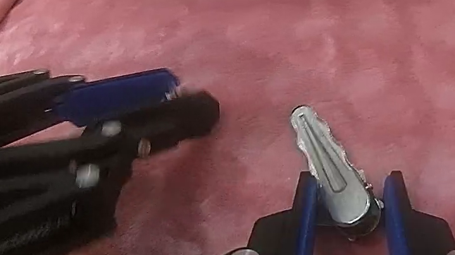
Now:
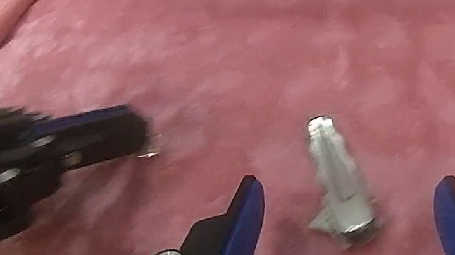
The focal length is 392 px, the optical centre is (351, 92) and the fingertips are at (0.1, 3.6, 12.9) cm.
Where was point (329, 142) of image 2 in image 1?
[314, 133]
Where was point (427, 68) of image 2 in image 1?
[418, 51]
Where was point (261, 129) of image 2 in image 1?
[247, 125]
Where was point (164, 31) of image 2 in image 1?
[142, 28]
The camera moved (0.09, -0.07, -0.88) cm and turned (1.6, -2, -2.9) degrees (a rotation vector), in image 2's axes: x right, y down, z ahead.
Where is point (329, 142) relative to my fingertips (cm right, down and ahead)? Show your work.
Same point in image 1: (314, 133)
Lens distortion: small
With the camera's turn undone = (314, 133) rotated by (-1.6, 2, 2.9) degrees = (325, 142)
Parallax in x = 325 - 329 = -4 px, too small to triangulate
Estimated depth ~ 14.5 cm
Right of the camera = (x - centre x) * depth / focal length = (329 - 351) * 14.5 / 392 = -0.8 cm
Down from the camera = (y - centre y) * depth / focal length = (142 - 92) * 14.5 / 392 = 1.8 cm
From the fingertips = (right, down, depth) - fingertips = (-0.8, 1.8, 14.5) - (0.1, 3.6, 12.9) = (-0.9, -1.8, 1.6) cm
Is that point where the fingertips would close? no
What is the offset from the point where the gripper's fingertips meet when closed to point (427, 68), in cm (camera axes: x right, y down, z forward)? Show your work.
Same point in image 1: (418, 51)
Lens distortion: small
With the camera's turn undone = (418, 51) rotated by (-1.6, 2, 2.9) degrees = (434, 66)
Parallax in x = 434 - 427 = 7 px, too small to triangulate
Estimated depth ~ 16.7 cm
Right of the camera = (x - centre x) * depth / focal length = (427 - 351) * 16.7 / 392 = 3.2 cm
Down from the camera = (y - centre y) * depth / focal length = (68 - 92) * 16.7 / 392 = -1.0 cm
From the fingertips = (right, down, depth) - fingertips = (3.2, -1.0, 16.7) - (0.1, 3.6, 12.9) = (3.1, -4.6, 3.8) cm
Is that point where the fingertips would close? no
